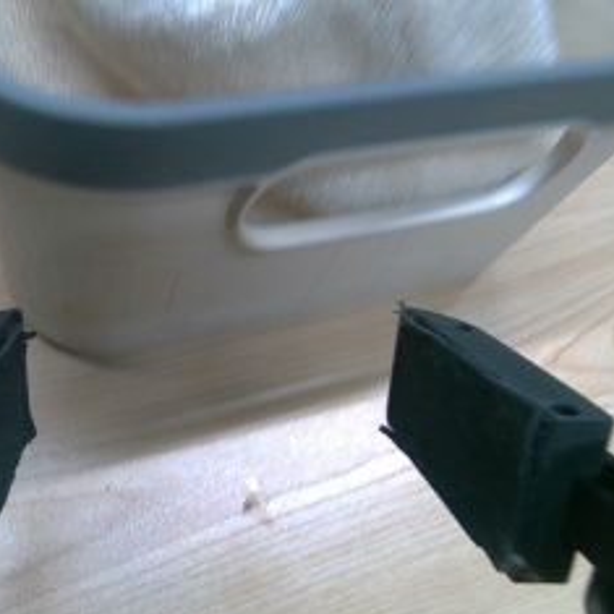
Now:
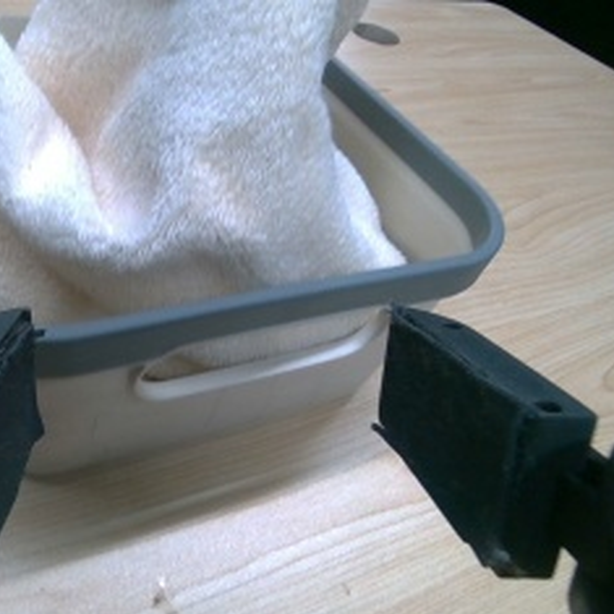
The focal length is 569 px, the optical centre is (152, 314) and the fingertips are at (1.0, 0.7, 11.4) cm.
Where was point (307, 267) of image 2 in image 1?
[487, 54]
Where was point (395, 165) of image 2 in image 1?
out of view
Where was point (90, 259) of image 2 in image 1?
[181, 24]
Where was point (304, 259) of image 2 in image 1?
[486, 41]
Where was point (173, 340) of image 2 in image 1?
[299, 146]
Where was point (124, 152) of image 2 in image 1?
out of view
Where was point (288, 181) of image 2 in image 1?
out of view
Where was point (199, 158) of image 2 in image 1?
out of view
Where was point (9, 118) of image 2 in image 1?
out of view
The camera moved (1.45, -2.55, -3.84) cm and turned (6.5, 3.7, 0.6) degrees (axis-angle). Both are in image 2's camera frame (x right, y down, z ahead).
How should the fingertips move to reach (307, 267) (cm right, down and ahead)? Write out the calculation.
In image 1: (487, 54)
Lens distortion: small
With the camera's turn undone = (487, 54) rotated by (-6.5, -3.7, -0.6) degrees = (424, 133)
Disparity in y = 133 - 267 = -134 px
Pixels from centre = 133 - 314 = -181 px
Depth = (focal length * move down - pixels from centre * move ahead) / disparity = (569 * (-2.55) - (-181) * (-3.84)) / (-134) = (-1450.95 - 695.04) / (-134) = -2145.99 / (-134) = 16.0 cm
Right of the camera = (x - centre x) * depth / focal length = (307 - 152) * 16.0 / 569 = 4.4 cm
Down from the camera = (y - centre y) * depth / focal length = (267 - 314) * 16.0 / 569 = -1.3 cm
From the fingertips = (right, down, depth) - fingertips = (4.4, -1.3, 16.0) - (1.0, 0.7, 11.4) = (3.4, -2.0, 4.6) cm
Would the fingertips close on that exact spot? no
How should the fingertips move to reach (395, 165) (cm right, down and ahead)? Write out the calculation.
In image 1: out of view, so can't triangulate
Depth ≈ 23.1 cm
Right of the camera = (x - centre x) * depth / focal length = (395 - 152) * 23.1 / 569 = 9.9 cm
Down from the camera = (y - centre y) * depth / focal length = (165 - 314) * 23.1 / 569 = -6.0 cm
From the fingertips = (right, down, depth) - fingertips = (9.9, -6.0, 23.1) - (1.0, 0.7, 11.4) = (8.9, -6.7, 11.7) cm
Would the fingertips close on that exact spot? no
